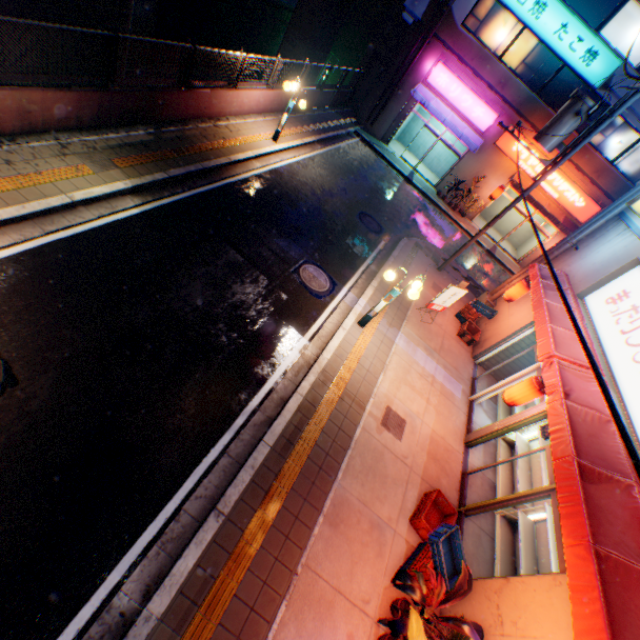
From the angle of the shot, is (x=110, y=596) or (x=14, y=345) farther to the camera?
(x=14, y=345)

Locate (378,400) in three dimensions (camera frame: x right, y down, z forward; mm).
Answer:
(1497, 2056, 8543)

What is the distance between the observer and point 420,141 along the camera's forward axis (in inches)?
953

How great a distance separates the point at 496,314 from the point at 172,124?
13.2 meters

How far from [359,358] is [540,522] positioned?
5704 mm

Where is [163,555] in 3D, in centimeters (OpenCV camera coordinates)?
(-223, 337, 480)

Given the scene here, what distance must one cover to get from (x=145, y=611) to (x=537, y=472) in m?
9.27

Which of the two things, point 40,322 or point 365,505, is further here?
point 365,505

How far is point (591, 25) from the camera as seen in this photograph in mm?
16417

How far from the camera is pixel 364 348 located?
941 cm

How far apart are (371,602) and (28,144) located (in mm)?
11414

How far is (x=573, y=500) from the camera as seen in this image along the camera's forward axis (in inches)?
183

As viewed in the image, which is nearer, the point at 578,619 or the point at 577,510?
the point at 578,619

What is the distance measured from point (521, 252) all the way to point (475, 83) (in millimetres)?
11205

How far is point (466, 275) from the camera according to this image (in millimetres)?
16789

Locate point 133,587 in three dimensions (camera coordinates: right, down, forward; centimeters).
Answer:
(-248, 356, 445)

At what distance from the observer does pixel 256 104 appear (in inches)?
548

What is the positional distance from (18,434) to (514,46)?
2525 cm

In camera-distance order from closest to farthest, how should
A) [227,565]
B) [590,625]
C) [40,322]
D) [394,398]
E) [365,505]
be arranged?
[590,625], [227,565], [40,322], [365,505], [394,398]

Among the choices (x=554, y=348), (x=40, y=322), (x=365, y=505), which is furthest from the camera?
(x=554, y=348)

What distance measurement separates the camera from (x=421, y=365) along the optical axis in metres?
10.4

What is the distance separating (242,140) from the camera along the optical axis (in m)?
12.6

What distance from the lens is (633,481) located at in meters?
4.93
